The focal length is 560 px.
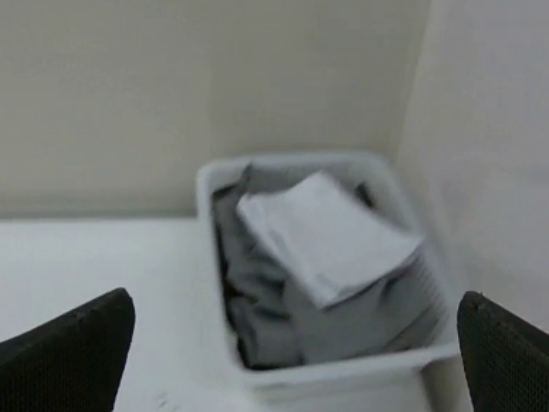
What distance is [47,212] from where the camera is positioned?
83.2 centimetres

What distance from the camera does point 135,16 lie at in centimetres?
65.0

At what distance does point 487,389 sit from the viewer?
0.118 meters

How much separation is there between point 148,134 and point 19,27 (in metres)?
0.191

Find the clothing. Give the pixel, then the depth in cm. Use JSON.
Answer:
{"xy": [318, 266], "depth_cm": 60.9}

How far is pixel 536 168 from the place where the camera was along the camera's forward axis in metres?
0.446

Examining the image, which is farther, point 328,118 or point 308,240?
point 328,118

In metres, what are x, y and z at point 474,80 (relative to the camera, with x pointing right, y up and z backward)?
(0.202, 0.127, -0.554)

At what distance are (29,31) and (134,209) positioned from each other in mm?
286

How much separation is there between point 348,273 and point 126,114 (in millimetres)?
353

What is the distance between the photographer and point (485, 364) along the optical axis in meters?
0.119

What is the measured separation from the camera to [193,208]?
0.852 meters

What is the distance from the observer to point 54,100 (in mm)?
713

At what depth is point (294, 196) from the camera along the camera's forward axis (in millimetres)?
715

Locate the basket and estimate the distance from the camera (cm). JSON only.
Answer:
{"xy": [332, 377], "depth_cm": 52.3}

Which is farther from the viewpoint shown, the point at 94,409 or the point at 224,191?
the point at 224,191

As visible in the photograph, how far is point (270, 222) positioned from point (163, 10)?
0.879ft

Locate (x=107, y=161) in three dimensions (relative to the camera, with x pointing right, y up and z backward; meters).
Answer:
(-0.227, 0.060, -0.781)

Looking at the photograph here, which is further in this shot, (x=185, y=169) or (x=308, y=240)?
(x=185, y=169)
